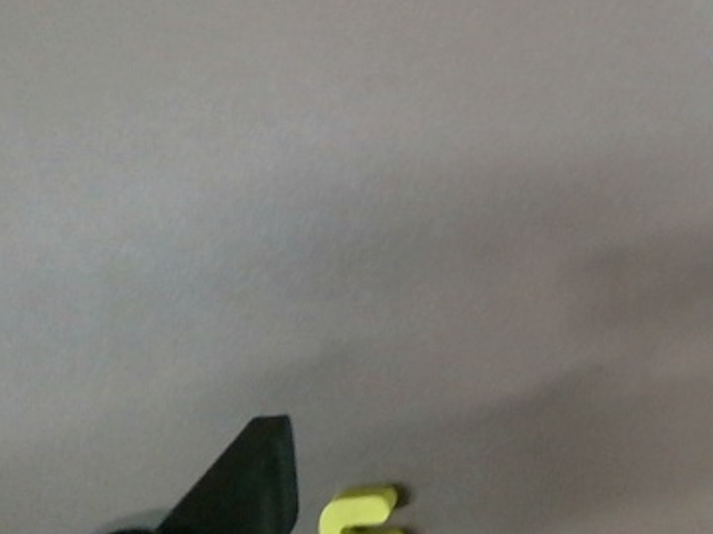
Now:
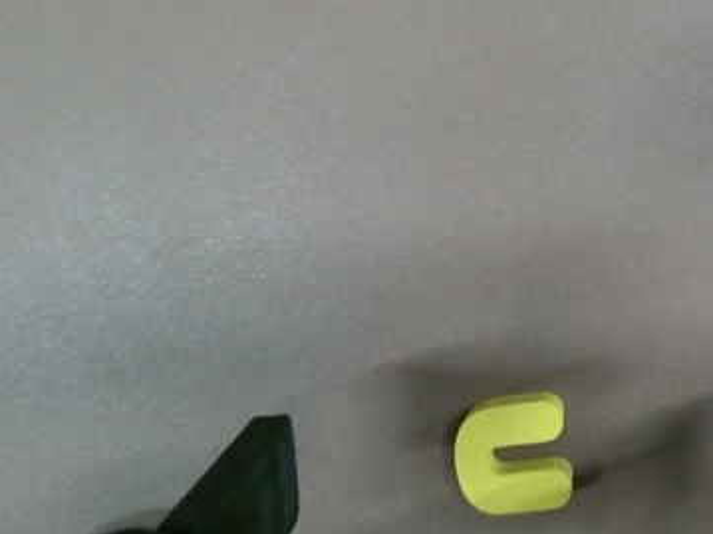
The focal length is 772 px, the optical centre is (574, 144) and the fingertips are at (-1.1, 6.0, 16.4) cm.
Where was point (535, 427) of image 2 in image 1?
[370, 513]
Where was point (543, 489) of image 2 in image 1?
out of view
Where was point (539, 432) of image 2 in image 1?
[372, 516]
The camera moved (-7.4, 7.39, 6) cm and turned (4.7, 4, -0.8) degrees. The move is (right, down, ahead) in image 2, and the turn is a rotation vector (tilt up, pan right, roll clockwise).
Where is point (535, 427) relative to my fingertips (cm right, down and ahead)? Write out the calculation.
Same point in image 1: (370, 513)
Lens distortion: small
With the camera's turn undone = (370, 513) rotated by (-4.7, -4, 0.8) degrees = (294, 600)
Disparity in x = 294 - 535 = -241 px
Pixels from centre = 294 - 574 = -280 px
Depth = (focal length × move right - pixels from centre × move ahead) / disparity = (772 × (-7.4) - (-280) × 6) / (-241) = (-5712.8 - (-1680)) / (-241) = -4032.8 / (-241) = 16.7 cm
Right of the camera = (x - centre x) × depth / focal length = (535 - 574) × 16.7 / 772 = -0.8 cm
Down from the camera = (y - centre y) × depth / focal length = (427 - 144) × 16.7 / 772 = 6.1 cm
Offset = (right, down, depth) - fingertips = (-0.8, 6.1, 16.7) - (-1.1, 6.0, 16.4) = (0.3, 0.1, 0.3) cm
Between the fingers? yes
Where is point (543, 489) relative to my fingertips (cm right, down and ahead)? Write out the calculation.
Same point in image 1: out of view, so can't triangulate
Depth by eye ≈ 16.6 cm
Right of the camera = (x - centre x) × depth / focal length = (543 - 574) × 16.6 / 772 = -0.7 cm
Down from the camera = (y - centre y) × depth / focal length = (489 - 144) × 16.6 / 772 = 7.4 cm
Offset = (right, down, depth) - fingertips = (-0.7, 7.4, 16.6) - (-1.1, 6.0, 16.4) = (0.4, 1.4, 0.2) cm
Between the fingers? maybe
